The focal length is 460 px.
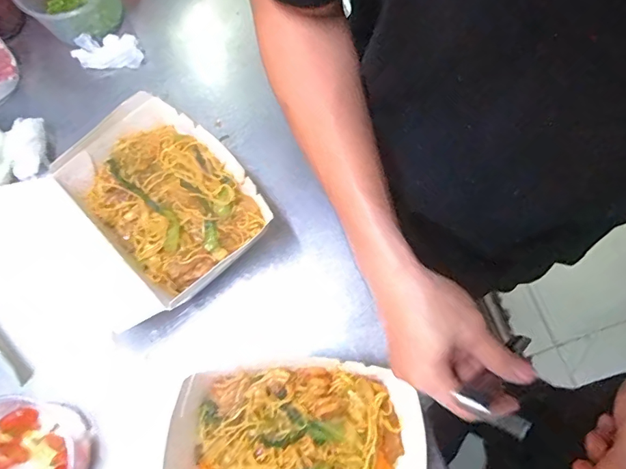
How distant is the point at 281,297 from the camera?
51.3cm

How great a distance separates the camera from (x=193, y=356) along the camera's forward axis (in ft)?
1.669

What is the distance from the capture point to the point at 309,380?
1.414 feet

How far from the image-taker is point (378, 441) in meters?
0.417

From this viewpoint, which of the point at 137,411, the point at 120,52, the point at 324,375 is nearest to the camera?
the point at 324,375

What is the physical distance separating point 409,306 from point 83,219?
345 mm

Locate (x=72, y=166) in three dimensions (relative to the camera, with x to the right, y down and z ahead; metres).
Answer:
(-0.244, -0.068, 0.460)

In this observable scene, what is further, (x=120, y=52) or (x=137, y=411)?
(x=120, y=52)

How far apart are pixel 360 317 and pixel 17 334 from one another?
0.339 m

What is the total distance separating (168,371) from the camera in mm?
501

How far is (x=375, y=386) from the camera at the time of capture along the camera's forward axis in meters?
0.434

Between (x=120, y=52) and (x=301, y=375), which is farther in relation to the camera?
(x=120, y=52)

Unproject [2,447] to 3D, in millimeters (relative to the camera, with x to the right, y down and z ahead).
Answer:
(-296, 203, 436)

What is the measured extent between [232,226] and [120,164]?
0.132 metres

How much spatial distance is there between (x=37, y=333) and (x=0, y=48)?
33.4 centimetres

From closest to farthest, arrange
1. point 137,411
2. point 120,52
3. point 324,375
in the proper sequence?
point 324,375 < point 137,411 < point 120,52

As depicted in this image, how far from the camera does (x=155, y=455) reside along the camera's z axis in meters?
0.466

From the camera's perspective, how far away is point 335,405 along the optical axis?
41.4cm

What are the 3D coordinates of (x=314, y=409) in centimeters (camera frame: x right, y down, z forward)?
(0.1, 15.9, 41.8)

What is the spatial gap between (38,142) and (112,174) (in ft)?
0.380

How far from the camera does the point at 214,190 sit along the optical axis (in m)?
0.470

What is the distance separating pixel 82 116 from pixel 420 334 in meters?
0.468

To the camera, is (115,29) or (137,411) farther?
(115,29)
